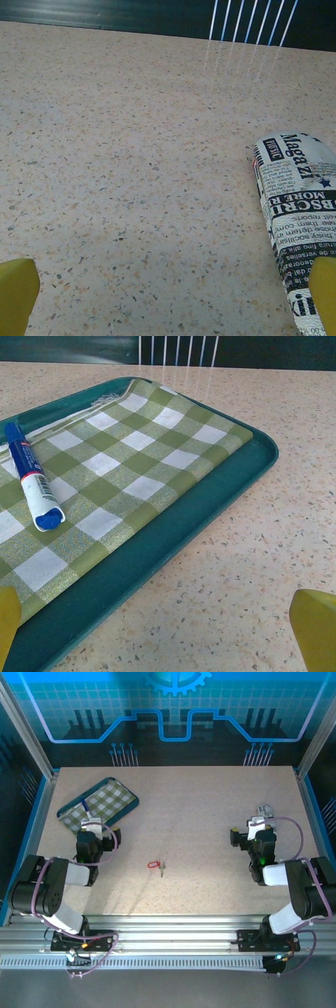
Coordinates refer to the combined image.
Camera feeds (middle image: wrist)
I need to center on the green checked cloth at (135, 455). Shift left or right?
left
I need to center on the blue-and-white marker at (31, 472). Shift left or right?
left
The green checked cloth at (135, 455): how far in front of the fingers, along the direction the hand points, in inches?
6.9
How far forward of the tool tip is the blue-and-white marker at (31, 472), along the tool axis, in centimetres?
12.5
